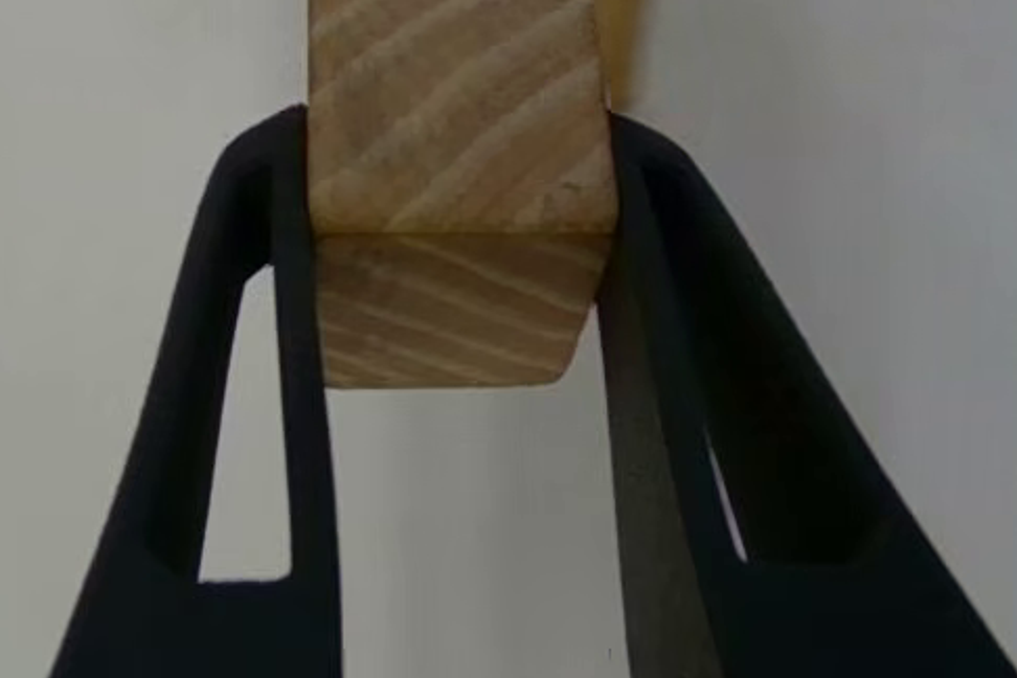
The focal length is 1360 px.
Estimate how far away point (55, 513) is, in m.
0.345
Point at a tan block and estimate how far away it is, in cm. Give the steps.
Position in the image: (459, 137)
Endpoints: (308, 142), (609, 142)
Span in pixels = 609 - 308 = 301 px
Actual span ~ 2.6 cm
Distance from the camera = focal length * actual span / span in pixels = 1360 * 2.6 / 301 = 11.7 cm
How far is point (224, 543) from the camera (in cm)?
34.5
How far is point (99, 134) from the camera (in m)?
0.328
